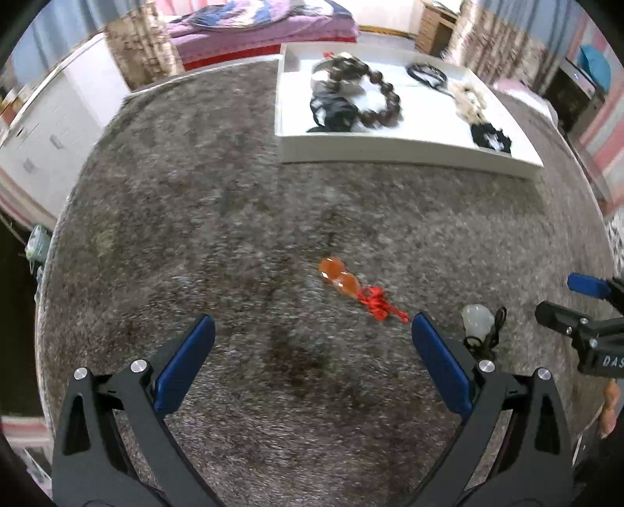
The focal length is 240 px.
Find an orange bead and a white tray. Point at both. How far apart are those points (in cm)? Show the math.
Orange bead: pixel (330, 268), depth ≈ 17.0 cm
White tray: pixel (412, 145), depth ≈ 18.7 cm
Difference across the image ≈ 13.1 cm
Depth difference = 18.7 − 17.0 = 1.7 cm
Distance = √(difference across the image² + depth difference²) = √(13.1² + 1.7²) = 13.2 cm
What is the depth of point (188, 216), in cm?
18.7
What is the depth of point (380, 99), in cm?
25.4
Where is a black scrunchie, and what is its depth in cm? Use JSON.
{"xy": [341, 113], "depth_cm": 18.2}
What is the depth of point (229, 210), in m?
0.189
